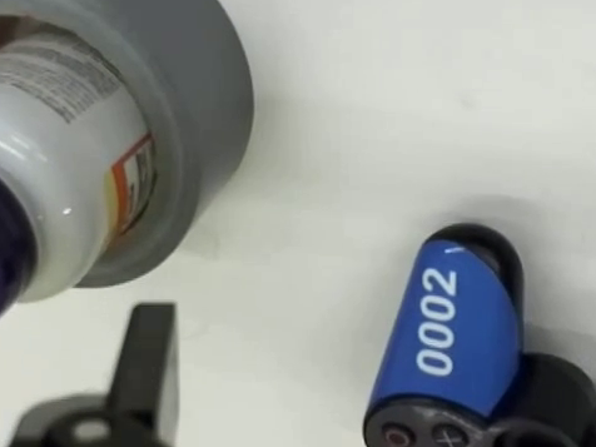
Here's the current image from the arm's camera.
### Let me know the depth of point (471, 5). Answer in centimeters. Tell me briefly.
The depth of point (471, 5) is 26.2 cm.

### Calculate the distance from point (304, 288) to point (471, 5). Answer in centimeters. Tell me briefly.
The distance of point (304, 288) from point (471, 5) is about 11.6 cm.

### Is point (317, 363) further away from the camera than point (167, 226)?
Yes

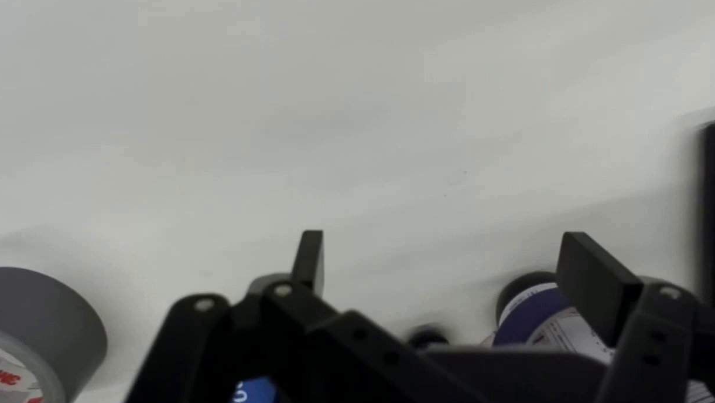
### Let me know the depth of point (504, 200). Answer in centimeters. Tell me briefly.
The depth of point (504, 200) is 25.8 cm.

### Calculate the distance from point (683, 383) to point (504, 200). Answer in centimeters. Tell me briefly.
The distance of point (683, 383) from point (504, 200) is about 18.6 cm.

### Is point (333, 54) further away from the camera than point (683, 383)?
Yes

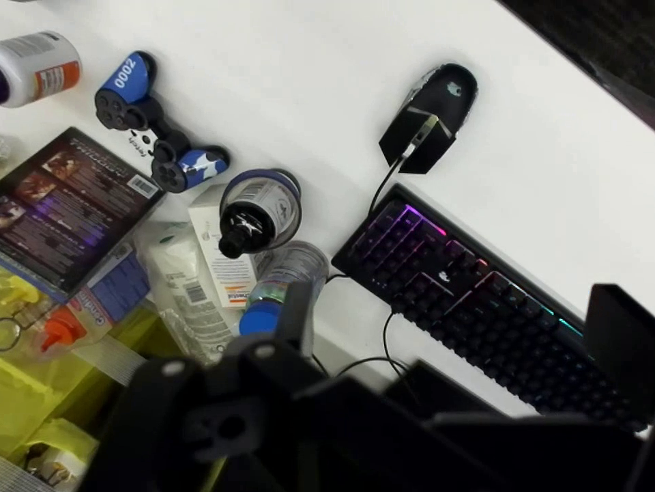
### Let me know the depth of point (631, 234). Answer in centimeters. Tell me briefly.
The depth of point (631, 234) is 51.4 cm.

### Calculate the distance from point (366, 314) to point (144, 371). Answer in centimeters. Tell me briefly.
The distance of point (366, 314) from point (144, 371) is about 57.4 cm.

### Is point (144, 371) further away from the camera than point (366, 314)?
No

